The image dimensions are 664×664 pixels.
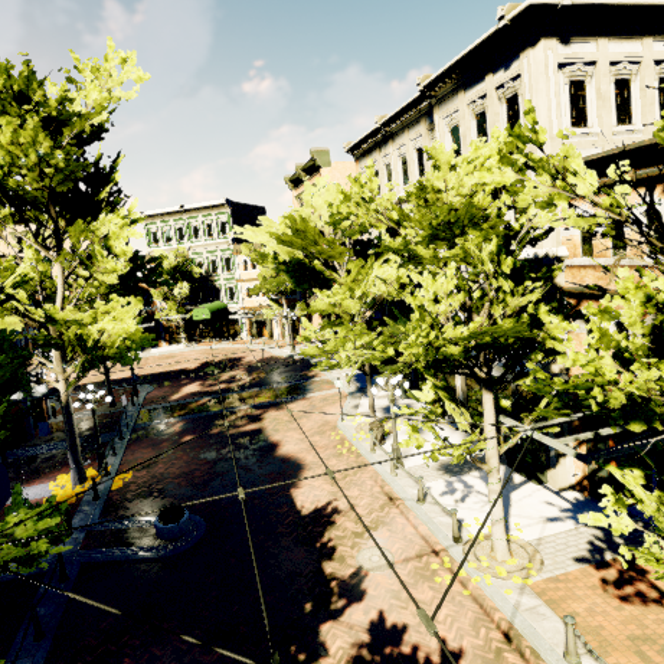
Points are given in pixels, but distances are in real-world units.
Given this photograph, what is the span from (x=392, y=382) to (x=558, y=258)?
6.58 m

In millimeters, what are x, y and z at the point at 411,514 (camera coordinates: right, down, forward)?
(2332, 5514, 14898)

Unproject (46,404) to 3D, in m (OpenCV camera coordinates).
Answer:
(-16.95, 4.21, 26.49)

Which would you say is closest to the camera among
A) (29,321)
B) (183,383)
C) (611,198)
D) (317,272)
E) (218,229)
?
(611,198)

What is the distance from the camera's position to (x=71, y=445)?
702 inches

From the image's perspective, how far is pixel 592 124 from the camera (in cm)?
1379

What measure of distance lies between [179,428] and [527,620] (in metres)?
17.9

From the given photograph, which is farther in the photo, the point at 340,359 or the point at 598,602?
the point at 340,359

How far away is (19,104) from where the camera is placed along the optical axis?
13457 millimetres

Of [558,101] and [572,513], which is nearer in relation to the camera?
[558,101]

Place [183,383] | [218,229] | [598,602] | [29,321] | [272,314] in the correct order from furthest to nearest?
[218,229], [272,314], [183,383], [29,321], [598,602]

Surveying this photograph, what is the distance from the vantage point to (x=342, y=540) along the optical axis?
13.9 metres

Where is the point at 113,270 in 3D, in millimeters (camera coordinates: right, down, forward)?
(-7500, -2127, 15025)

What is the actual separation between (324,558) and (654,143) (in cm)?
1298

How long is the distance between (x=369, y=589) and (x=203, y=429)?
13.7 m

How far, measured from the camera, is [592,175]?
708cm

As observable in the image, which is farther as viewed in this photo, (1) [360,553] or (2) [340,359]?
(2) [340,359]

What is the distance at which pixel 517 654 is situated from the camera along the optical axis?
10.0 metres

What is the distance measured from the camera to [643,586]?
11379 mm

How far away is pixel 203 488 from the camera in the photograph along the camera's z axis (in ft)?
57.2

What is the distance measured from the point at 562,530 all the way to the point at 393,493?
4.95m

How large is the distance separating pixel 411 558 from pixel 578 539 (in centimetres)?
433

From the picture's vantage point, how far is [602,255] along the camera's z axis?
1265 cm
